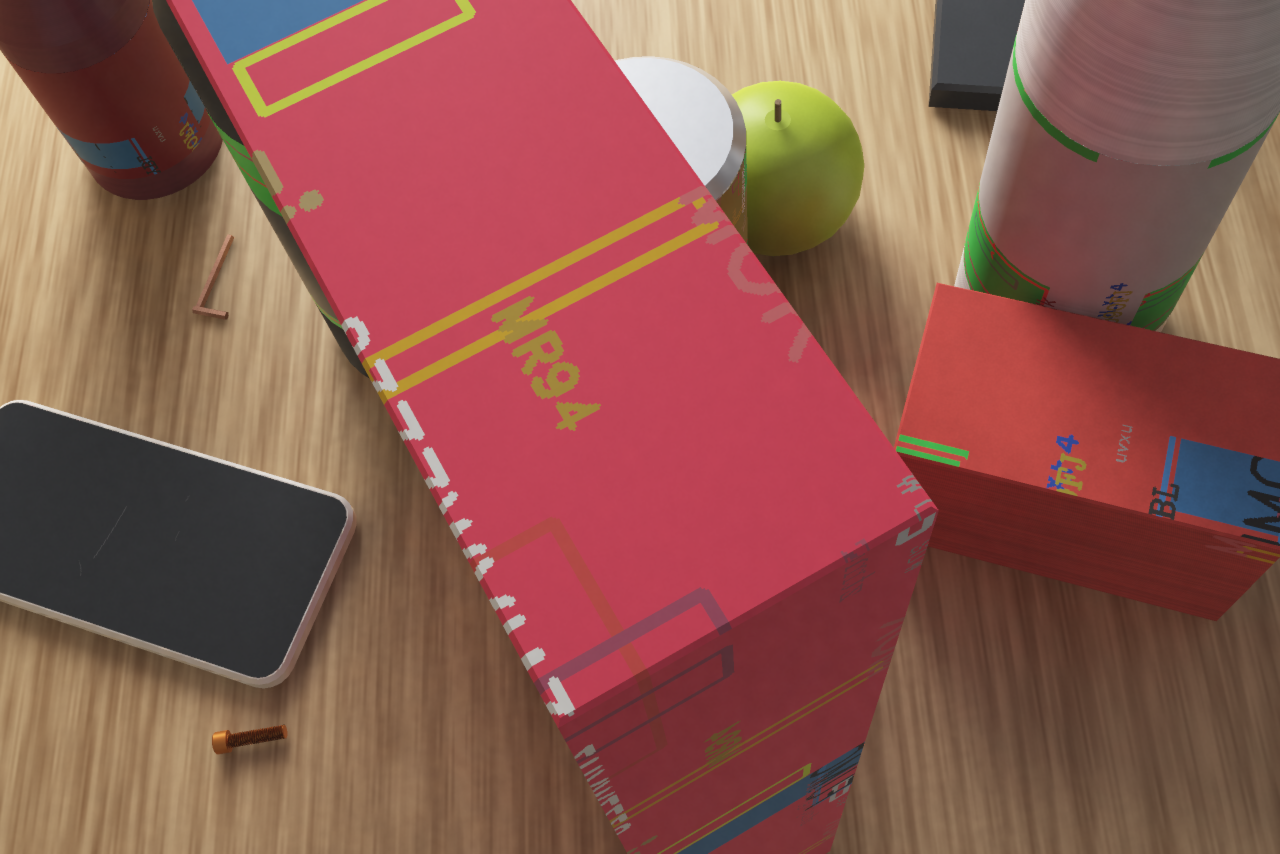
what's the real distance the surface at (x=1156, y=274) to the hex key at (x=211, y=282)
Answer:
0.36 m.
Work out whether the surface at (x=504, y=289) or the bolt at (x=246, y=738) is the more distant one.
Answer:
The bolt at (x=246, y=738).
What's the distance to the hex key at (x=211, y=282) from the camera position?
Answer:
0.56 m.
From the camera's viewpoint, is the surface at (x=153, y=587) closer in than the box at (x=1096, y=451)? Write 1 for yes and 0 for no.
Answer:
0
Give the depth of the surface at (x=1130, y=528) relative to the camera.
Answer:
0.43 m.
